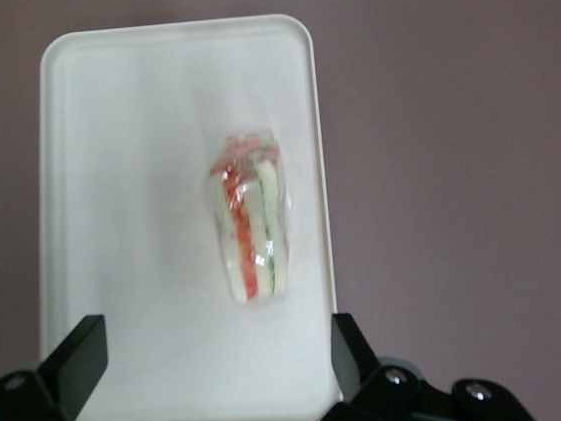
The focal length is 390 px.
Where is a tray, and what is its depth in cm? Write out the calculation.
Pixel: (140, 103)
Endpoints: (41, 232), (327, 217)
Size in pixels = sqrt((327 - 41)^2 + (232 - 217)^2) = 286 px
Real size: about 27.3 cm
Distance from the camera = focal length * real size / size in pixels = 390 * 27.3 / 286 = 37.2 cm
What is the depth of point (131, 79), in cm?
38.1
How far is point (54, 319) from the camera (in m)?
0.359
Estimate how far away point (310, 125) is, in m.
0.368
